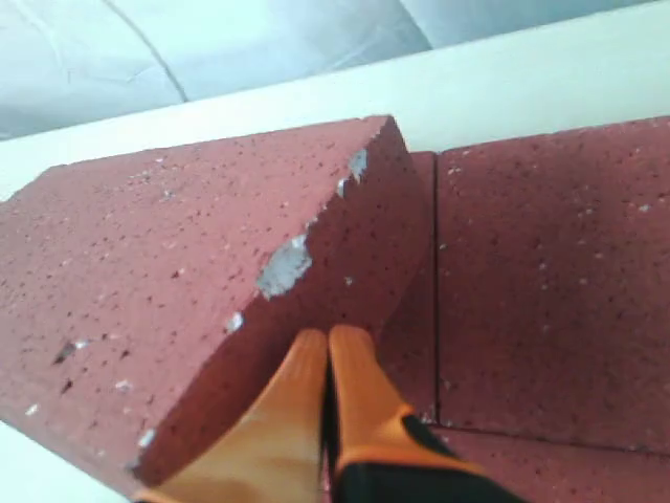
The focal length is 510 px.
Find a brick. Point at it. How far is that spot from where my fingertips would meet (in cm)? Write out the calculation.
Where the fingertips would meet: at (331, 366), depth ≈ 12.0 cm
Brick: at (555, 238), depth ≈ 19.5 cm
Forward = object depth - fingertip depth = 19.5 - 12.0 = 7.5 cm
Right of the fingertips ≈ 8.4 cm
Down from the fingertips ≈ -2.8 cm
Distance = √(forward² + right² + down²) = √(7.5² + 8.4² + (-2.8)²) = 11.6 cm
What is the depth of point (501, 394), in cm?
19.4
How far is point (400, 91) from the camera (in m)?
0.298
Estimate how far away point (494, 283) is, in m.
0.202
